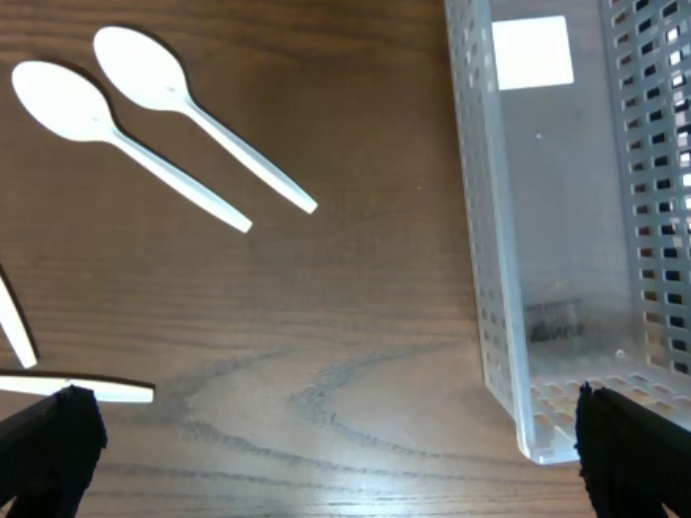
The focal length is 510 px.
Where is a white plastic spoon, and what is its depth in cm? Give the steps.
Pixel: (62, 98)
Opposite edges: (13, 71), (208, 189)
Apparent size = √((208 − 13)² + (189 − 71)²) = 228 px
Actual size ≈ 14.2 cm
Depth = focal length × actual size / apparent size = 510 × 14.2 / 228 = 31.8 cm
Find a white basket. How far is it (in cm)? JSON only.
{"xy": [620, 273], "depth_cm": 33.0}
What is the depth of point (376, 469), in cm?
32.2
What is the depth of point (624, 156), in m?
0.327
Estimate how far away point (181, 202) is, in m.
0.321
